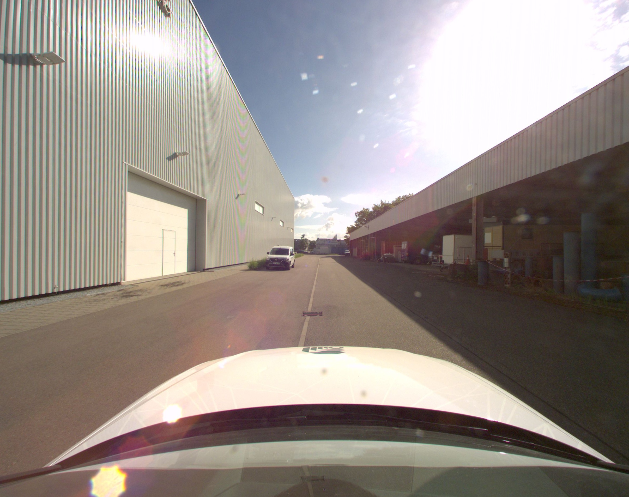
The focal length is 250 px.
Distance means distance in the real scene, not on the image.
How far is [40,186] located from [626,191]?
25.5 meters

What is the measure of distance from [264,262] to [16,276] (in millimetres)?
14653

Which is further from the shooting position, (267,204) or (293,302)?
(267,204)

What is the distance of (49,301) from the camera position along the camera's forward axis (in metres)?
6.51

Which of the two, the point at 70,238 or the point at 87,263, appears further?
the point at 87,263

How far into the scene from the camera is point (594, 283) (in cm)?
730

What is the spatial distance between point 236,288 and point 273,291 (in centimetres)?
150

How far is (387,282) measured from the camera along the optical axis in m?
11.6

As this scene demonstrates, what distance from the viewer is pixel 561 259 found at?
25.7 feet

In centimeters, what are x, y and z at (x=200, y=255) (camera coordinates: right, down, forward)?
(-701, 43, 1573)

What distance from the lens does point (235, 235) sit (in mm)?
21220

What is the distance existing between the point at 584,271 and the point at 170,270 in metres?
16.6

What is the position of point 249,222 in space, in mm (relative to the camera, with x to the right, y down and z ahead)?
(-6376, -2536, 25016)

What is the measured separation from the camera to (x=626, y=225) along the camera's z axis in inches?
485

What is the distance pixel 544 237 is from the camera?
12.5 meters

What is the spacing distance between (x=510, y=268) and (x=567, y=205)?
14.3m

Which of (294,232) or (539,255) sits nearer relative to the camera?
(539,255)

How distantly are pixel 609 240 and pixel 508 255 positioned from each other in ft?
26.2

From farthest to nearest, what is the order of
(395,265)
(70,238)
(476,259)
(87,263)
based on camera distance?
1. (395,265)
2. (476,259)
3. (87,263)
4. (70,238)

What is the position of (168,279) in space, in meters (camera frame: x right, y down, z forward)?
(-6.52, 1.39, 11.42)

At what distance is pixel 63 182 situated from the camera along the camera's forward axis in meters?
7.14

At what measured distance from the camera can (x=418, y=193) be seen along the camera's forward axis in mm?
18631

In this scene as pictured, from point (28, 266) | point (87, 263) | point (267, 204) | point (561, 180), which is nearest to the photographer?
point (28, 266)
